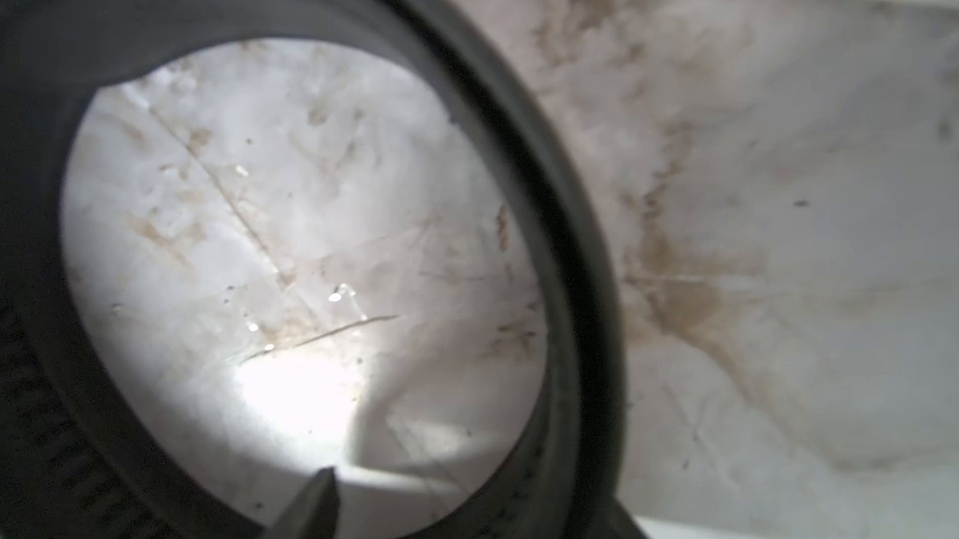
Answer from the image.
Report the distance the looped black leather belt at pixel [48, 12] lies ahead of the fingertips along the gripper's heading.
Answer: Still 1.0 inches.
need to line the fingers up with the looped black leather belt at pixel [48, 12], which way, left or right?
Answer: That's left.
